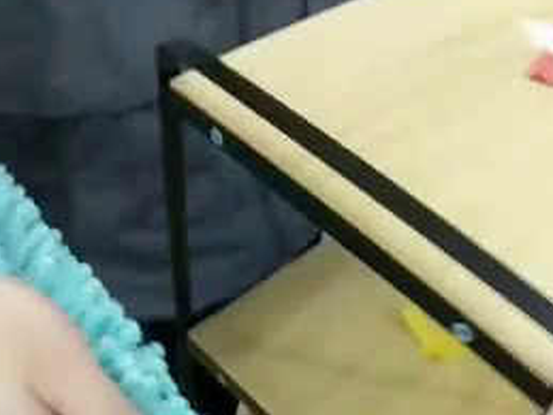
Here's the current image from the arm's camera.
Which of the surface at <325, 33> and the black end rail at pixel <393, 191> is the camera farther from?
the surface at <325, 33>
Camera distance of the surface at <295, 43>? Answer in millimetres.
roughly 352mm
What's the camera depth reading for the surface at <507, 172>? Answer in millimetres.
roughly 298mm
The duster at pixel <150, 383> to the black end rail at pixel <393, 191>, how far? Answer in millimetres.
roughly 118mm
